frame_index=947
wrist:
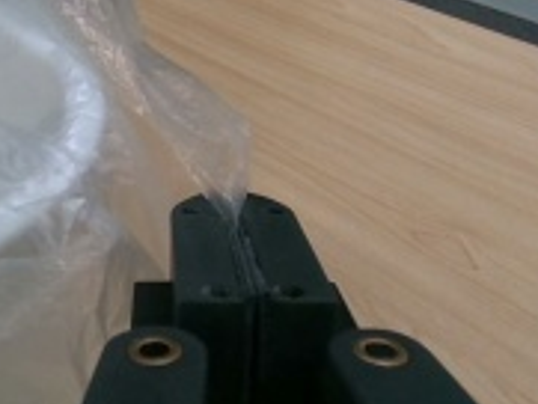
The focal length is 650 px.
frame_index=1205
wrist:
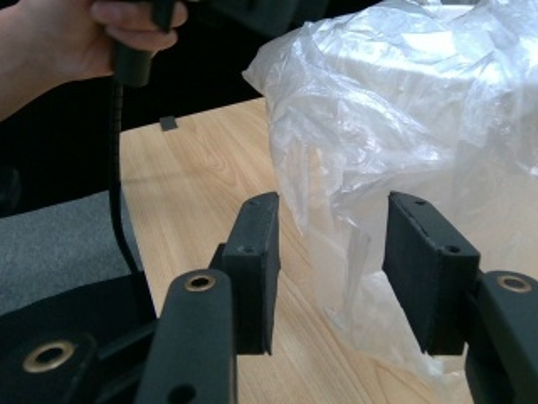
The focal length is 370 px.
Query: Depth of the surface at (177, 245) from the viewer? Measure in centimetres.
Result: Estimated at 30.5 cm.
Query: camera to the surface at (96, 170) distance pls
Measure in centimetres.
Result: The depth is 126.9 cm.
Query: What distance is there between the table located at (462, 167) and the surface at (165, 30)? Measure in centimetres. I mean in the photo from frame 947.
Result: It's about 21.4 cm.
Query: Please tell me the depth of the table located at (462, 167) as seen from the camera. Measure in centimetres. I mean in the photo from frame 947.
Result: Close to 35.0 cm.
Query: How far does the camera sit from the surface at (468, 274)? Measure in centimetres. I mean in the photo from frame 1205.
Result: 6.8 cm from the camera.
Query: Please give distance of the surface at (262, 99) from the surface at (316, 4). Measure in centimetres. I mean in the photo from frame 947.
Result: Approximately 13.7 cm.
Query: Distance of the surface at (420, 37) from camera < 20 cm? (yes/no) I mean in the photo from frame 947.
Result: No
